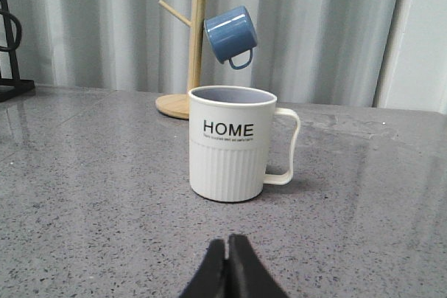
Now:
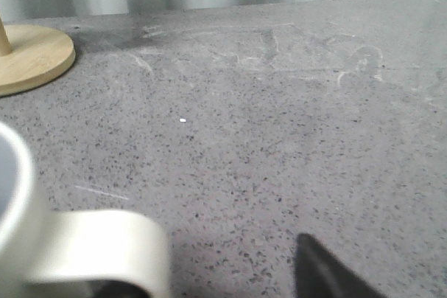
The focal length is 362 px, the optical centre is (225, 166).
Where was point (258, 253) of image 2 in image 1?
[320, 173]
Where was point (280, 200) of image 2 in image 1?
[331, 164]
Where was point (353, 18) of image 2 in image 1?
[386, 116]
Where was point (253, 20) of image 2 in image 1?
[323, 110]
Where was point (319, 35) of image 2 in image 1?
[362, 120]
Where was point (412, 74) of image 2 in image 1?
[413, 140]
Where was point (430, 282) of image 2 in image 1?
[393, 188]
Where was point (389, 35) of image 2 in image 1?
[406, 125]
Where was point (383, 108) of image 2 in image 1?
[391, 147]
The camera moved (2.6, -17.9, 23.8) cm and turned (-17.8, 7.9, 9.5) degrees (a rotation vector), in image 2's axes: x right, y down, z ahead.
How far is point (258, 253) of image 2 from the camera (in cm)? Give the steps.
In image 1: (320, 173)
Lens distortion: small
Without the rotation = (320, 173) rotated by (17.8, -7.9, -9.5) degrees = (262, 47)
Disparity in y = 47 - 253 = -206 px
Pixels from centre = 47 - 166 = -119 px
Depth = (focal length * move down - pixels from centre * move ahead) / disparity = (362 * (-17.9) - (-119) * 23.8) / (-206) = (-6479.8 - (-2832.2)) / (-206) = -3647.6 / (-206) = 17.7 cm
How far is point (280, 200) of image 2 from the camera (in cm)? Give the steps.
In image 1: (331, 164)
Lens distortion: small
Without the rotation = (331, 164) rotated by (17.8, -7.9, -9.5) degrees = (272, 36)
Disparity in y = 36 - 200 = -164 px
Pixels from centre = 36 - 166 = -130 px
Depth = (focal length * move down - pixels from centre * move ahead) / disparity = (362 * (-17.9) - (-130) * 23.8) / (-164) = (-6479.8 - (-3094)) / (-164) = -3385.8 / (-164) = 20.6 cm
